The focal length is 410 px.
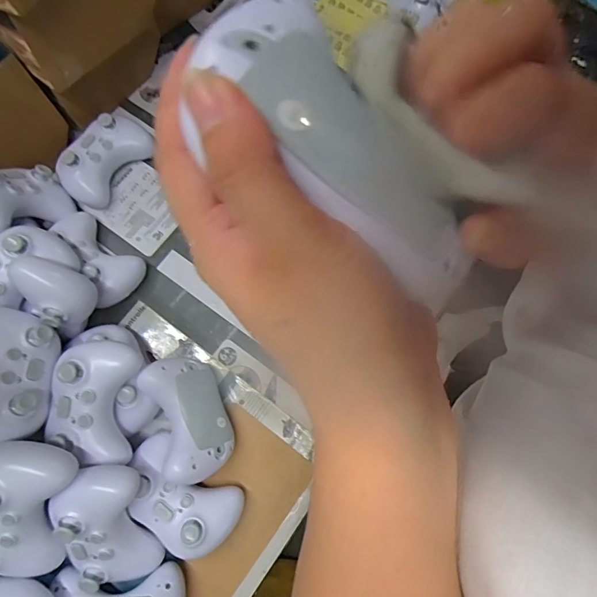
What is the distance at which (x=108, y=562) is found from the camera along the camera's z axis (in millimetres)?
340

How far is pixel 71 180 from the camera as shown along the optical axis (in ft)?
1.525

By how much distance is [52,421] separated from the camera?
343 millimetres

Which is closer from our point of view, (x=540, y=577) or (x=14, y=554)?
(x=540, y=577)

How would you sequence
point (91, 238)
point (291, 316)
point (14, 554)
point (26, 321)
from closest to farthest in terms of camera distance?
point (291, 316)
point (14, 554)
point (26, 321)
point (91, 238)

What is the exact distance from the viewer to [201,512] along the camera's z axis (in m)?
0.361

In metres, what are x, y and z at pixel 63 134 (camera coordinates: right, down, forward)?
(-0.279, -0.194, 0.488)

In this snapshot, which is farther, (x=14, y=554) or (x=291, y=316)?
(x=14, y=554)

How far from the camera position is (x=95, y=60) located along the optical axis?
42.0 cm

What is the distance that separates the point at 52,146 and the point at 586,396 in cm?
57.0

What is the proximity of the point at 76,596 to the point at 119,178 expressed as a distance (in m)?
0.420

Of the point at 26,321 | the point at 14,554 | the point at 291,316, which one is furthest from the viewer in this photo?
the point at 26,321

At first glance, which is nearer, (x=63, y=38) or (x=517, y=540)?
(x=517, y=540)

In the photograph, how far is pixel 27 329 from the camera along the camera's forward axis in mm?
355

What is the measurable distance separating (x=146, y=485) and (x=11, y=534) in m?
0.098

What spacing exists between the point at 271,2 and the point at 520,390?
6.66 inches

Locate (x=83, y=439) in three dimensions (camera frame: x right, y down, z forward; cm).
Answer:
(-18.2, 11.9, 34.8)

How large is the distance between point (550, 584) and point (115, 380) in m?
0.337

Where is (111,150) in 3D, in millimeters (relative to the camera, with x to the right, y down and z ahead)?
(-214, -169, 472)

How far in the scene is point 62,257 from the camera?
39.8cm

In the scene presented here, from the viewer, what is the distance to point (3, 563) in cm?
31.4

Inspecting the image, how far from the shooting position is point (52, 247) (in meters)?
0.397

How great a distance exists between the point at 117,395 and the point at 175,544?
13.9 centimetres
